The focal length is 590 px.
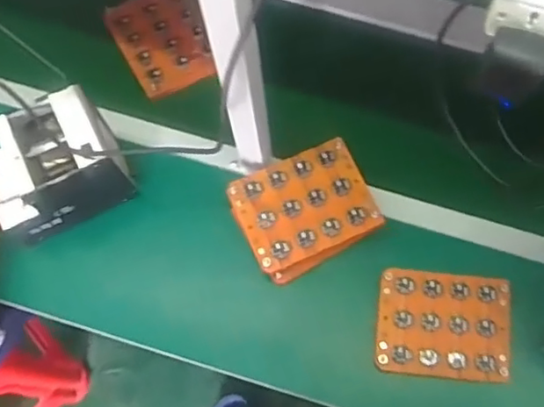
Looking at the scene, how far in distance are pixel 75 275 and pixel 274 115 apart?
1.620 feet

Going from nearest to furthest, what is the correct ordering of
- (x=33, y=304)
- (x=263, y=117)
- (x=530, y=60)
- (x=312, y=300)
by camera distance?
(x=530, y=60) < (x=263, y=117) < (x=33, y=304) < (x=312, y=300)

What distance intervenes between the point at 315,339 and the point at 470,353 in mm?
295

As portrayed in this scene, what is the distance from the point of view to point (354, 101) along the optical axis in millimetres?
1115

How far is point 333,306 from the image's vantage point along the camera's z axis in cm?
101.8

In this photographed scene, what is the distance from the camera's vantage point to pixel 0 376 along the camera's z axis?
130.2 cm

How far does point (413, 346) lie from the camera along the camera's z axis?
0.831 meters

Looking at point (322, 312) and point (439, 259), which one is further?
point (322, 312)

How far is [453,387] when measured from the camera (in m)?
0.940

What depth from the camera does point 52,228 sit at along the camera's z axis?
0.911 meters

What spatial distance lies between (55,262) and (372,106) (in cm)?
60.6

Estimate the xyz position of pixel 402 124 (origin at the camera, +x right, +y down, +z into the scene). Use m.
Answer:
(0.241, -0.144, 1.081)

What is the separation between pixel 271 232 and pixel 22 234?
0.361m

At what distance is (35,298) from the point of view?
0.916 metres

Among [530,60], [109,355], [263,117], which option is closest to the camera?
[530,60]

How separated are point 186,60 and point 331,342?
0.542 meters

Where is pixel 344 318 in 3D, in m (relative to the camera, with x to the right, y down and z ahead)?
(0.129, 0.203, 1.017)

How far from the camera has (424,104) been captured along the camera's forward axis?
1.033 metres

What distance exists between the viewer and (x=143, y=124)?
101.5 centimetres

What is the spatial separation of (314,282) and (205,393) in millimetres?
672

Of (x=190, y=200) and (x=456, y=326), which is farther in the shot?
(x=190, y=200)

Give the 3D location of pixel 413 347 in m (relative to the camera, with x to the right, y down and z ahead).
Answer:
(0.206, 0.209, 0.830)

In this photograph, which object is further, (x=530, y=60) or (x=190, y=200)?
(x=190, y=200)
